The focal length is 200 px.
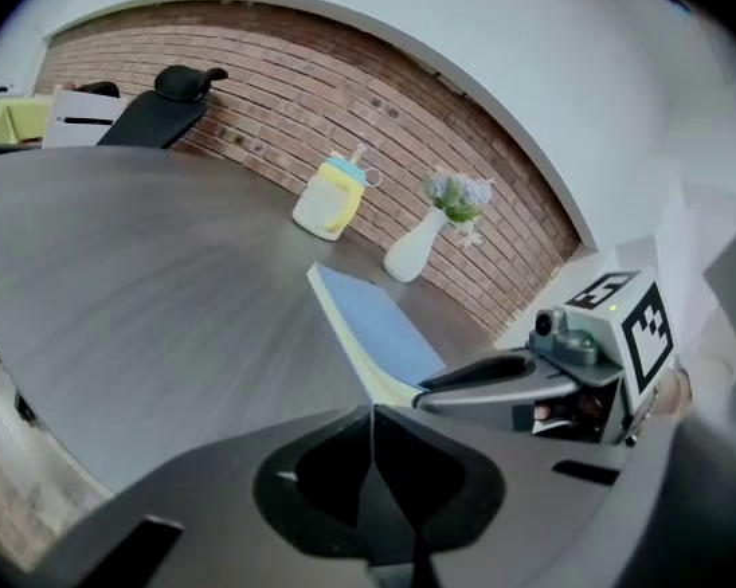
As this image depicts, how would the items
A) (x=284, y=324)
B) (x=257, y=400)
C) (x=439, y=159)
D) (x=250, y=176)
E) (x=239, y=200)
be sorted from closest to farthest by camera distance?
(x=257, y=400)
(x=284, y=324)
(x=239, y=200)
(x=250, y=176)
(x=439, y=159)

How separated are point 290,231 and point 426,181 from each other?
33.7 centimetres

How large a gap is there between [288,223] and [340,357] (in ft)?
1.07

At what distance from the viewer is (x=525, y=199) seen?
704 mm

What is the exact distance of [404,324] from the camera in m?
0.29

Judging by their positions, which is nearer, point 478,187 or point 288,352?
point 288,352

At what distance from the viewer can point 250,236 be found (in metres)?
0.25

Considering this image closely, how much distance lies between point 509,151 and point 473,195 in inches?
22.46

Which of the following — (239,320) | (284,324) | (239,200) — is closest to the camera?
(239,320)

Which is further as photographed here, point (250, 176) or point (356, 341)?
point (250, 176)

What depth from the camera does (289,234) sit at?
13.44 inches

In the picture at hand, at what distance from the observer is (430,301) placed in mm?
563

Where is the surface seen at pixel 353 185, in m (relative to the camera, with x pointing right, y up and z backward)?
(-0.027, 0.211, -0.372)

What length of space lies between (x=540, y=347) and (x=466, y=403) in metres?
0.09

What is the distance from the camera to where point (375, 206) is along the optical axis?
2.418ft

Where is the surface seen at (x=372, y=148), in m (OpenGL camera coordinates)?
(0.016, 0.527, -0.652)

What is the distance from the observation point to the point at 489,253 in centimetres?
80.6

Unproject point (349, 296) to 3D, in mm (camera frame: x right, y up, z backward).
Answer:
(-24, -3, -266)

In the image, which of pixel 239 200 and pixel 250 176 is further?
pixel 250 176

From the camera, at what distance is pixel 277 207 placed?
1.449 feet

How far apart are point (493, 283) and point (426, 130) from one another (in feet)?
2.32

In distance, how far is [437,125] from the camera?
24.02 inches
